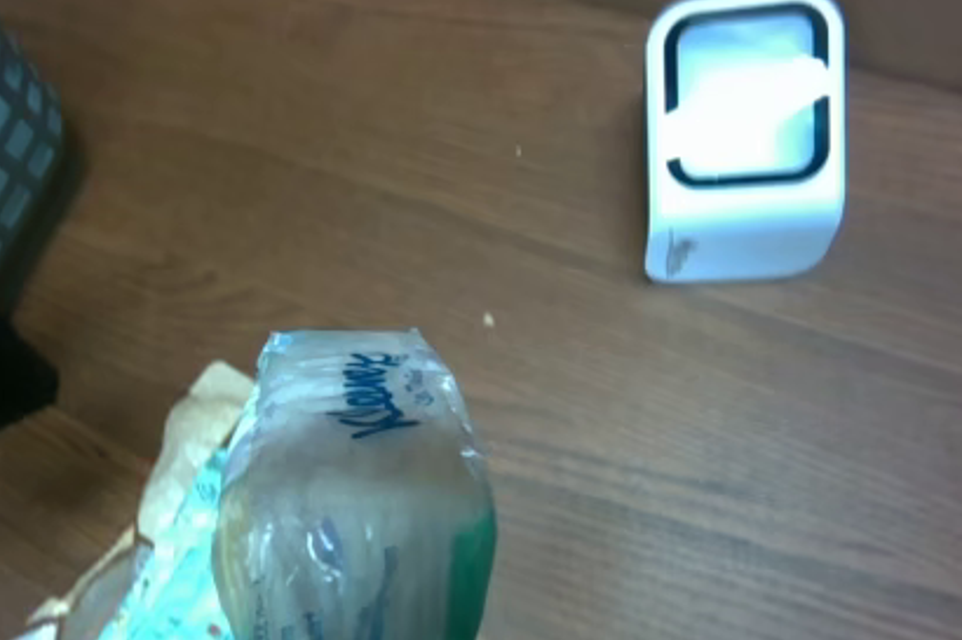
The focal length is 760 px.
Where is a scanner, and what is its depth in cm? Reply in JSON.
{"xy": [744, 132], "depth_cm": 36.1}
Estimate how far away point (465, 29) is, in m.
0.50
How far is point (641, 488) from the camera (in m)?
0.39
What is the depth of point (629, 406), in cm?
40.6
